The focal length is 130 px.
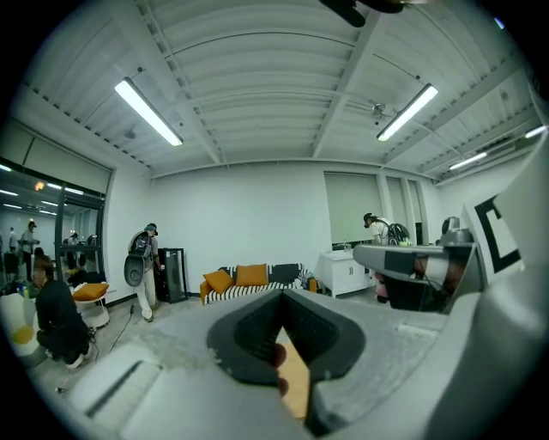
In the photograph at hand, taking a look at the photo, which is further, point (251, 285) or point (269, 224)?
point (269, 224)

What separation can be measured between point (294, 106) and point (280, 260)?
2406 millimetres

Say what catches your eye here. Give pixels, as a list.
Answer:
- table (296,387)

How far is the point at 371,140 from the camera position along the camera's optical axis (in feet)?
6.214

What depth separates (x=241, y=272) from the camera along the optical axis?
204.2cm

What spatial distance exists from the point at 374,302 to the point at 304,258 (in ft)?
4.605

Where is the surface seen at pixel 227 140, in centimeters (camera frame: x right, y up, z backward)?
(-87.5, 140.7, -192.6)

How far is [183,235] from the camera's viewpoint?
2256 millimetres

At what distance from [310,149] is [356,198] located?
143.1 centimetres

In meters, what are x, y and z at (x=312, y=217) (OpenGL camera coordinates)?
(0.633, 0.085, -2.373)

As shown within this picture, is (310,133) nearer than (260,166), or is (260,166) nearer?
(310,133)

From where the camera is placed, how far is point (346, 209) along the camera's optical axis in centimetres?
252.1

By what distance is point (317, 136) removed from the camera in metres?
1.897

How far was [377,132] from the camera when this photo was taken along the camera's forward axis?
1671 mm

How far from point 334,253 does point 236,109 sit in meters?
2.680

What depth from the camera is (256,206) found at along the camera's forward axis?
2363 millimetres

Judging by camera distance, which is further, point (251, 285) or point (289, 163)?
point (289, 163)

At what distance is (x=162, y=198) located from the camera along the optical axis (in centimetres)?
229.8
